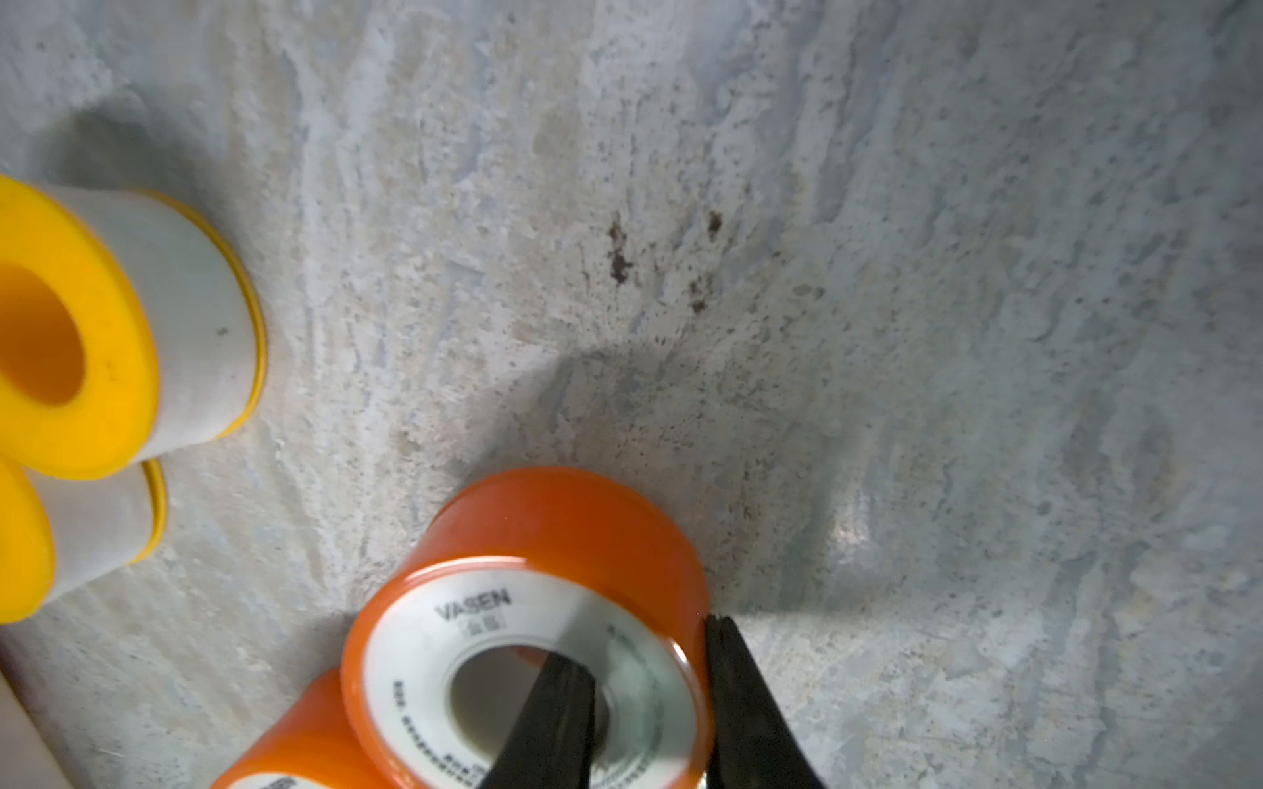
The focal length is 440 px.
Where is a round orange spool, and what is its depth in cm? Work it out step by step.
Location: (550, 560)
Edge pixels: (352, 628), (703, 628)
Span in pixels = 703 − 352 = 351 px
True span ≈ 5.9 cm
Distance from the camera = focal length × true span / span in pixels = 440 × 5.9 / 351 = 7.4 cm
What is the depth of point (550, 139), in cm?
8.4
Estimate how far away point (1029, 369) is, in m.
0.080
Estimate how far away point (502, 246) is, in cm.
9.0
